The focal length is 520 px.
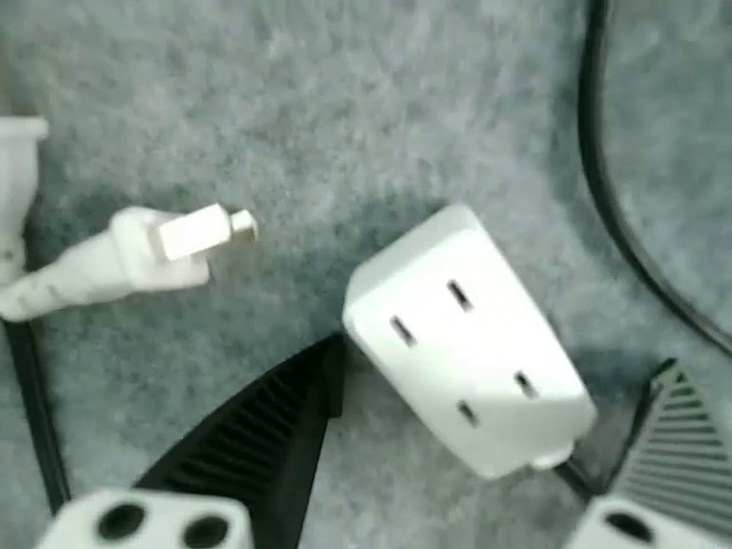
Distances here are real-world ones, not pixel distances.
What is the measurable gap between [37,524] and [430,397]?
0.109 metres

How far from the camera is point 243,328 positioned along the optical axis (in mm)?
109

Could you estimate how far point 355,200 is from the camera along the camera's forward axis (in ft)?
0.325

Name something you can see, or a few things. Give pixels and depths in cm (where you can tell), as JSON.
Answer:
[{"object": "grey carpet", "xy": [344, 103], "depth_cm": 9.4}, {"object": "white two-prong plug", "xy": [173, 245], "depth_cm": 9.4}, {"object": "white outlet block", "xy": [469, 344], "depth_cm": 8.9}, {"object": "black cable", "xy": [602, 195]}]

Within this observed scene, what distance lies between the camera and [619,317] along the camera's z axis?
0.103 m

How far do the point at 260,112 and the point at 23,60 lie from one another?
0.045 meters

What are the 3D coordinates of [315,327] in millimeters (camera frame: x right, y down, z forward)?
(-10, 11, 108)

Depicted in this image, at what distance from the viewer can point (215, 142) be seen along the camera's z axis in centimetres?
9.7

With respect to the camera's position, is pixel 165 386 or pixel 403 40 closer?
pixel 403 40

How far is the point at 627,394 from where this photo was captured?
0.109 meters

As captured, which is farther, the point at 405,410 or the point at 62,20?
the point at 405,410

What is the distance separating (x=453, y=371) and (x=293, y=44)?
0.064 meters

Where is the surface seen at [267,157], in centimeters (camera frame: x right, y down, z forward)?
(-1.8, -2.2, 9.8)

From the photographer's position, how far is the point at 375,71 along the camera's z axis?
9.2 cm

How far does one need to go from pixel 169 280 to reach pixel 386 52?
0.057 m

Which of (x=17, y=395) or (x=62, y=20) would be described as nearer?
(x=62, y=20)

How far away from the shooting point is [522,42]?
0.292ft

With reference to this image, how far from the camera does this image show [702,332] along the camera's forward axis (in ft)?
0.335
